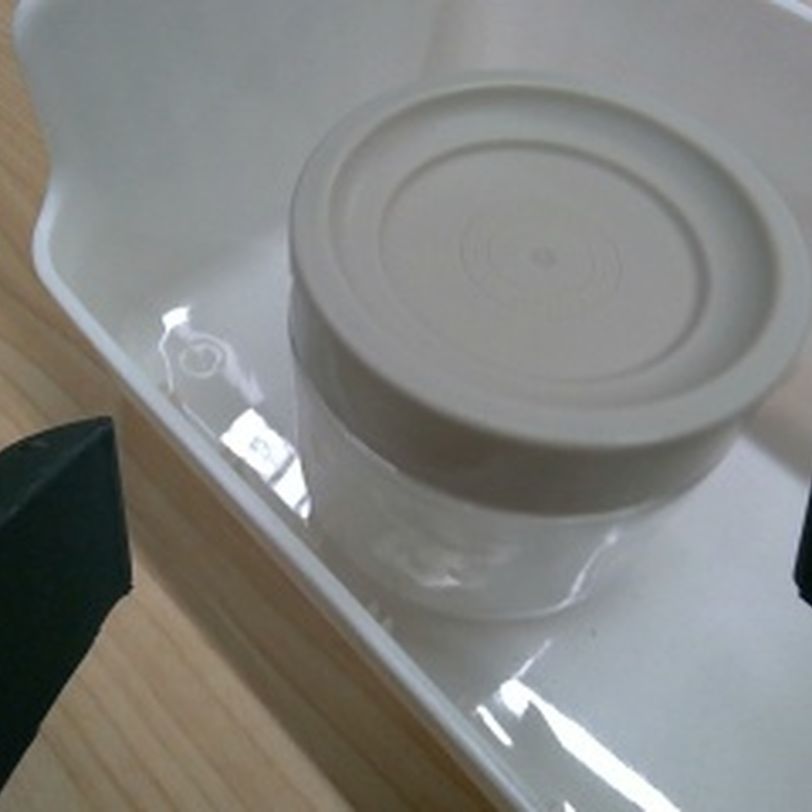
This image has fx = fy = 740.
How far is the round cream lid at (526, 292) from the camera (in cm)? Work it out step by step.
True span ≈ 7.3 cm
Edge pixels: (296, 292), (806, 292)
Span in the image = 806 − 296 = 510 px
Depth = focal length × true span ÷ span in the image = 740 × 7.3 ÷ 510 = 10.6 cm
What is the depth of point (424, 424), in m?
0.096
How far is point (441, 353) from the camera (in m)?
0.100
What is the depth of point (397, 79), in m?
0.222
